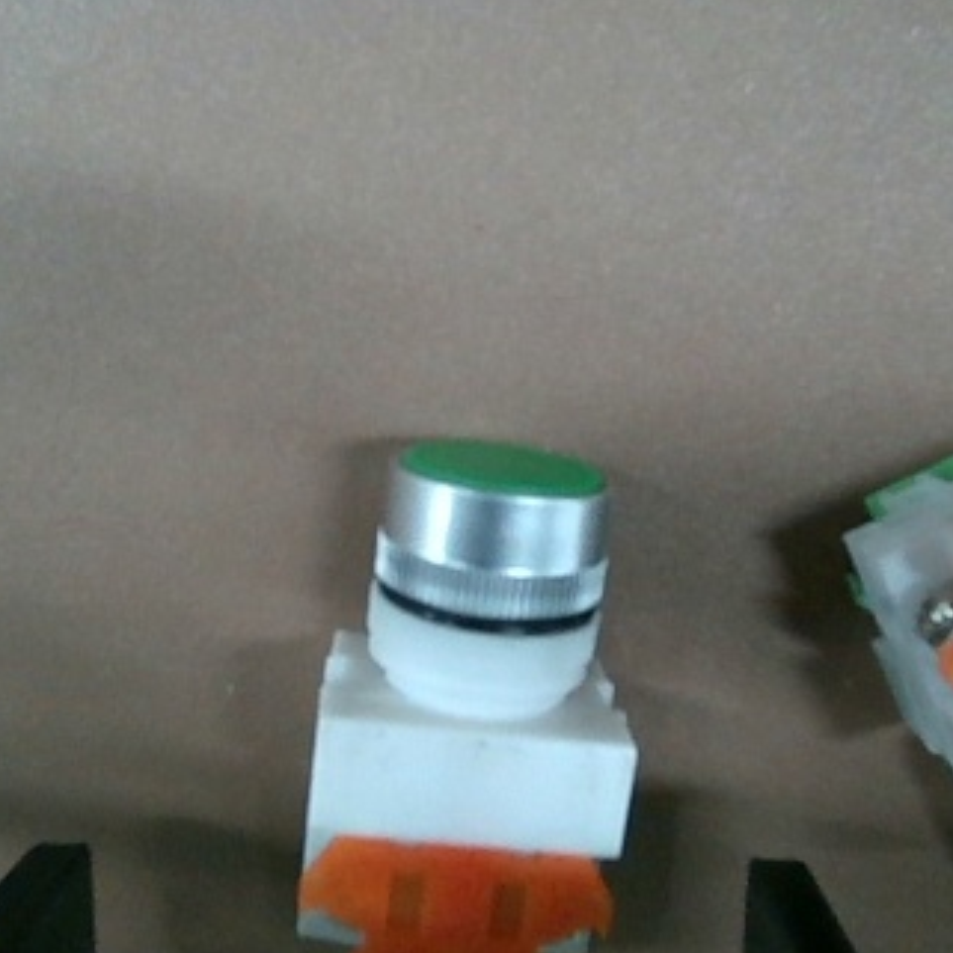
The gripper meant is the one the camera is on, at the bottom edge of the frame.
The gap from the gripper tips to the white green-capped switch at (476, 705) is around 5.2 centimeters.
